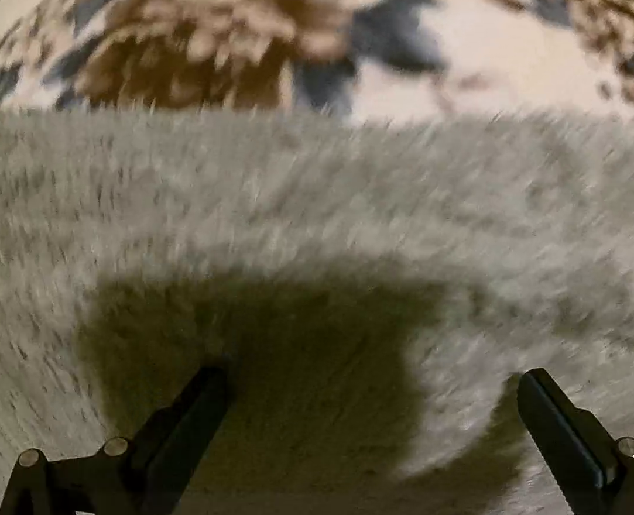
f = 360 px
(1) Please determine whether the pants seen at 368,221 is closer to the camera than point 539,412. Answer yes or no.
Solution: no
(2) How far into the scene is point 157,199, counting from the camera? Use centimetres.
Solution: About 13.3 cm.
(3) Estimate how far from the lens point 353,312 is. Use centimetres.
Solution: The depth is 12.3 cm.
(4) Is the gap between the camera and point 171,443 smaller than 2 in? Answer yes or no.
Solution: no
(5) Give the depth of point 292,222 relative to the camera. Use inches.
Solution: Roughly 5.1 in.
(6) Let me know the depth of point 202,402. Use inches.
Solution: 4.0 in.
